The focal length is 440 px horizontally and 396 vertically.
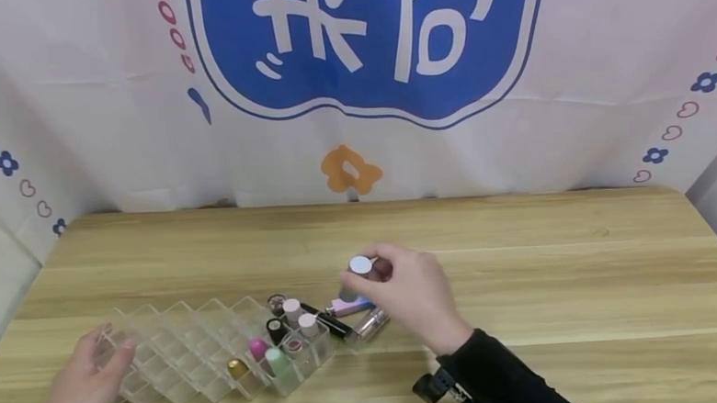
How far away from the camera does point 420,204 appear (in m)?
0.734

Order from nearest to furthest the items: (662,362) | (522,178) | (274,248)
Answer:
(662,362) < (274,248) < (522,178)

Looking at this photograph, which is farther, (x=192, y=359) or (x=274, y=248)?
(x=274, y=248)

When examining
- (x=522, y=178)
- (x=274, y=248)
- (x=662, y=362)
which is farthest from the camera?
(x=522, y=178)

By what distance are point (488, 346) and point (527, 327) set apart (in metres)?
0.201

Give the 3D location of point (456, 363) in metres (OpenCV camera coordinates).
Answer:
(0.085, 0.156, 0.365)

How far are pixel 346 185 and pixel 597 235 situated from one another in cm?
39.5

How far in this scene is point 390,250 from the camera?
0.426 metres

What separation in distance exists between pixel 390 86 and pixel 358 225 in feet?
0.799

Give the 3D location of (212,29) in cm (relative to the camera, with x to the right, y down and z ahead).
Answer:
(-15.2, -19.9, 50.0)

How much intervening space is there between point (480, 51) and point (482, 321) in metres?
0.375

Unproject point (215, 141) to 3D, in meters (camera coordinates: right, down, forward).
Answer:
(-0.200, -0.092, 0.651)

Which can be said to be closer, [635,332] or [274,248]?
[635,332]

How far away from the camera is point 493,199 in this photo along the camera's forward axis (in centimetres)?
73.6

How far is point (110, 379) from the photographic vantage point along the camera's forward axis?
430 mm

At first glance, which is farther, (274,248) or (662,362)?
(274,248)

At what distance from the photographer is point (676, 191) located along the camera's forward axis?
0.722 meters

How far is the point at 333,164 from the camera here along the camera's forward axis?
675 millimetres

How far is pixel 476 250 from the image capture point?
2.095 ft

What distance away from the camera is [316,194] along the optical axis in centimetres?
72.5

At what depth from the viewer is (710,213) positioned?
0.691 m

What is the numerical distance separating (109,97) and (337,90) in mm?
285

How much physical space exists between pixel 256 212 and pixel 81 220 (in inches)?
10.97
